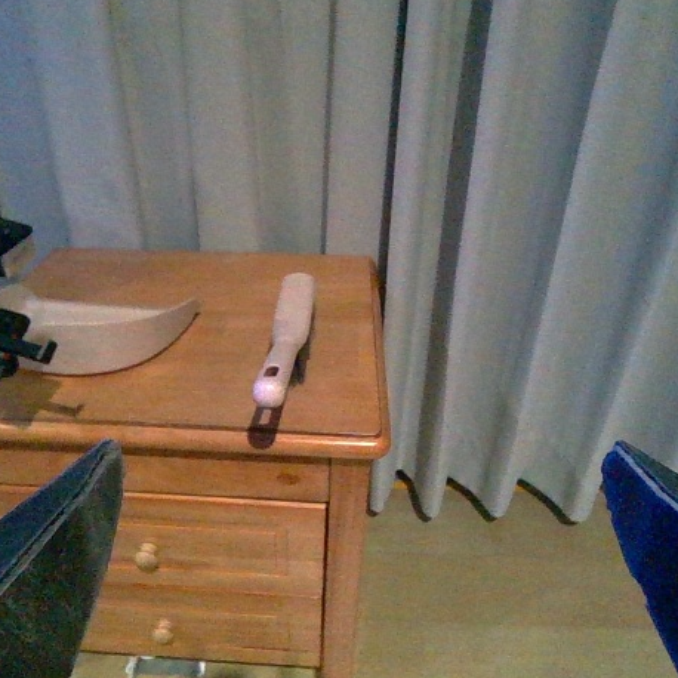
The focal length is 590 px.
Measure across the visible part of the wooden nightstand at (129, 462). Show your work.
Real size ~ 51.6 cm
Edges: (107, 652), (154, 254)
Size in the image = sqrt((154 - 107)**2 + (652 - 254)**2) = 401 px
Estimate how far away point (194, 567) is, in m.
0.631
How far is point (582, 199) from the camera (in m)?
0.748
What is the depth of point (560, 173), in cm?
76.9
